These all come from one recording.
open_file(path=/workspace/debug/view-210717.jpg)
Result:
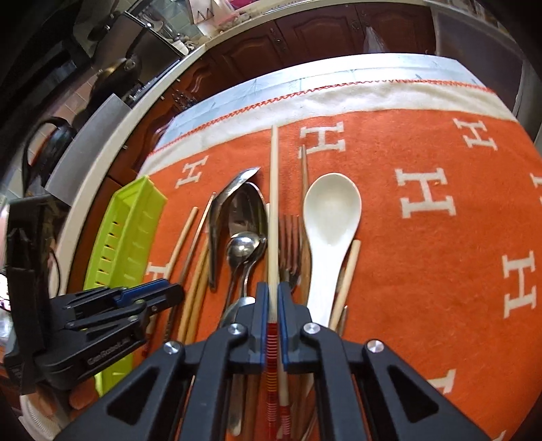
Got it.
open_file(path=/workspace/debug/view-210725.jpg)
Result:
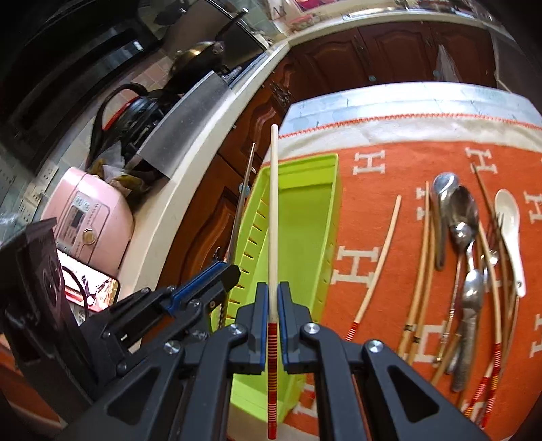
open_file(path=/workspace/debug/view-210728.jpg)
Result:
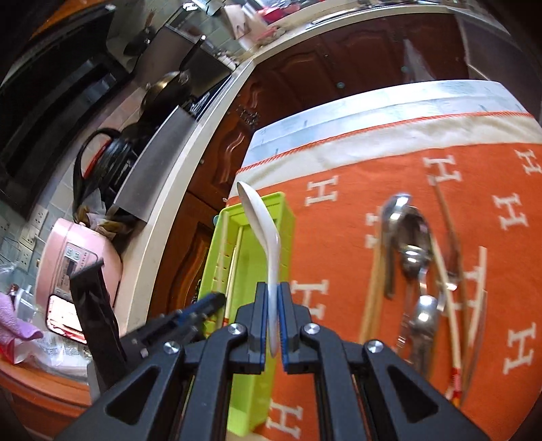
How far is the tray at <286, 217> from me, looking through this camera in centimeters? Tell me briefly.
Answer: The depth of the tray at <286, 217> is 25.7 centimeters.
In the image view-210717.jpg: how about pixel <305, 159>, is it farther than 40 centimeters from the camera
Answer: No.
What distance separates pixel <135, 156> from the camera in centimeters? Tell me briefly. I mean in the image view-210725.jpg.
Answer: Pixel <135, 156> appears at a camera distance of 30.8 centimeters.
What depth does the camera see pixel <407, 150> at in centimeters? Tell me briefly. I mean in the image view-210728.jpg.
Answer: Judging by eye, pixel <407, 150> is 22.5 centimeters from the camera.
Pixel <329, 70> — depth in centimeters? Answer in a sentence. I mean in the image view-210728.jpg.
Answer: Seen from the camera, pixel <329, 70> lies at a depth of 75.1 centimeters.
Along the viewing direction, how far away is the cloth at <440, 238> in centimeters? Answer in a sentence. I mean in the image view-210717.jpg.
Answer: The image puts the cloth at <440, 238> at a depth of 10.7 centimeters.
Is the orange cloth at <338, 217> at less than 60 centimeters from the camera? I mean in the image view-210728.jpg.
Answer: Yes.
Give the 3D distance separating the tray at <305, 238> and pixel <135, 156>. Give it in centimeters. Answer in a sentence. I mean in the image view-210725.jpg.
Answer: The tray at <305, 238> and pixel <135, 156> sit about 33.9 centimeters from each other.
